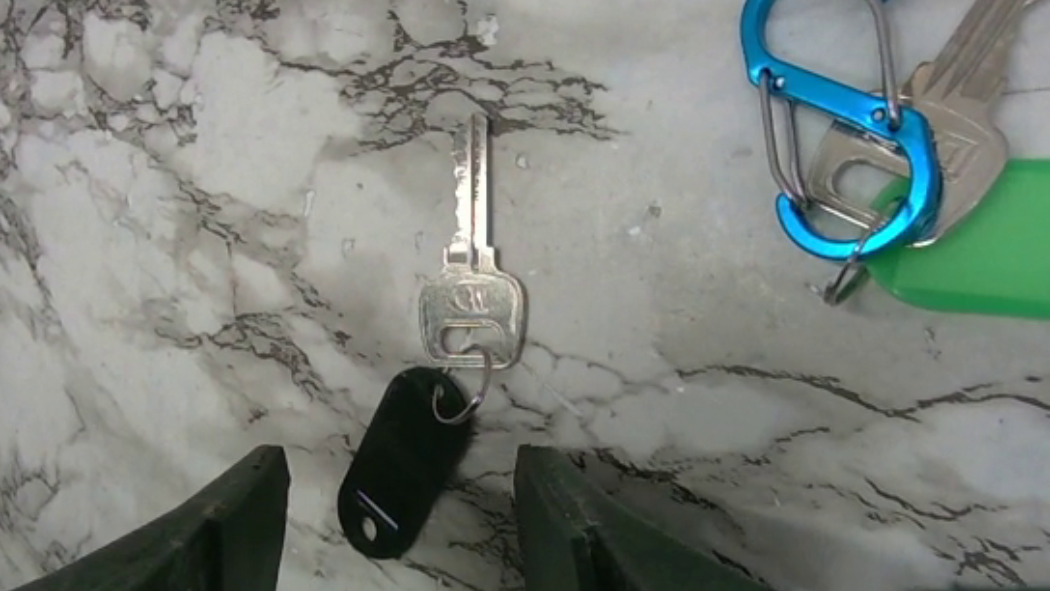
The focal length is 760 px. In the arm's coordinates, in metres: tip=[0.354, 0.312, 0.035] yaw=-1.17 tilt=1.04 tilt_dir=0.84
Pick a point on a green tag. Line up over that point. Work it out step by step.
Green tag: pixel (987, 267)
Going straight down, the gripper lands at: (451, 452)
Gap right in the image ≈ 0.094 m
Gap up in the image ≈ 0.032 m
Image right, in the arm's axes = (cos(yaw), sin(yaw)) = (cos(-1.17), sin(-1.17)) = (0.390, -0.921)
Image up, in the arm's axes = (-sin(yaw), cos(yaw)) = (0.921, 0.390)
Move = gap right × image right + gap up × image up = 0.094 × (0.390, -0.921) + 0.032 × (0.921, 0.390) = (0.066, -0.074) m
Target = tip + move = (0.354, 0.312) + (0.066, -0.074) = (0.420, 0.238) m
Length of the move = √(0.066² + (-0.074)²) = 0.099 m
Lined up to begin with (within 0.02 m)? 0.099 ≥ 0.02, so no
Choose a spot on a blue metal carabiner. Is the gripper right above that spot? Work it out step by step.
Blue metal carabiner: pixel (790, 82)
Going straight down, the gripper lands at: (451, 452)
Gap right in the image ≈ 0.069 m
Gap up in the image ≈ 0.063 m
Image right, in the arm's axes = (cos(yaw), sin(yaw)) = (cos(-1.17), sin(-1.17)) = (0.390, -0.921)
Image up, in the arm's axes = (-sin(yaw), cos(yaw)) = (0.921, 0.390)
Move = gap right × image right + gap up × image up = 0.069 × (0.390, -0.921) + 0.063 × (0.921, 0.390) = (0.085, -0.039) m
Target = tip + move = (0.354, 0.312) + (0.085, -0.039) = (0.439, 0.273) m
Length of the move = √(0.085² + (-0.039)²) = 0.094 m
Lined up (within 0.02 m)? 0.094 ≥ 0.02, so no
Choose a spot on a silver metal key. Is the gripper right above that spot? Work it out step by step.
Silver metal key: pixel (958, 87)
Going straight down, the gripper lands at: (451, 452)
Gap right in the image ≈ 0.091 m
Gap up in the image ≈ 0.058 m
Image right, in the arm's axes = (cos(yaw), sin(yaw)) = (cos(-1.17), sin(-1.17)) = (0.390, -0.921)
Image up, in the arm's axes = (-sin(yaw), cos(yaw)) = (0.921, 0.390)
Move = gap right × image right + gap up × image up = 0.091 × (0.390, -0.921) + 0.058 × (0.921, 0.390) = (0.089, -0.061) m
Target = tip + move = (0.354, 0.312) + (0.089, -0.061) = (0.443, 0.251) m
Length of the move = √(0.089² + (-0.061)²) = 0.108 m
Lined up (within 0.02 m)? 0.108 ≥ 0.02, so no
